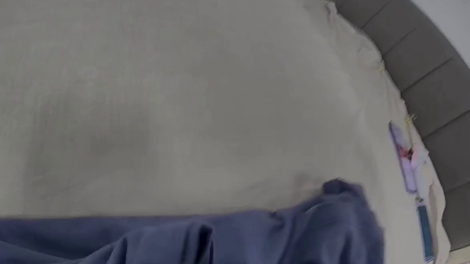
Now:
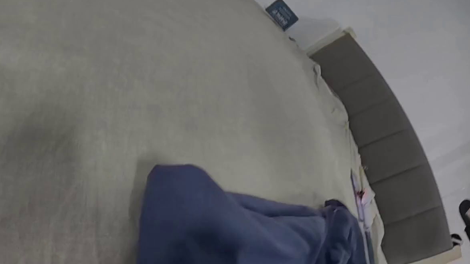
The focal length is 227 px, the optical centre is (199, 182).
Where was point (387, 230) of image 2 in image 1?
[449, 199]
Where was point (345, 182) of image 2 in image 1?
[380, 141]
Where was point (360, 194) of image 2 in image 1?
[408, 154]
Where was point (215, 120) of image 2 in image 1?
[49, 125]
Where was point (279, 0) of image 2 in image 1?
out of view
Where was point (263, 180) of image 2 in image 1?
[137, 184]
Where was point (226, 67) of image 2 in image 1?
[104, 42]
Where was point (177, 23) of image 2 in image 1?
[40, 24]
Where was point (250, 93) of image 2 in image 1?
[146, 59]
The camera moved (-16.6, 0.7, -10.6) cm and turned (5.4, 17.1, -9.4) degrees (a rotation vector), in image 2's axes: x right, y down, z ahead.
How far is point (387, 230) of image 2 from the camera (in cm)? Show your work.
Match in image 1: (449, 199)
Lens distortion: too large to triangulate
Estimated depth ≈ 62.3 cm
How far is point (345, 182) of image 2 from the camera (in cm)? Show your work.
Match in image 1: (380, 141)
Lens distortion: too large to triangulate
Estimated depth ≈ 54.9 cm
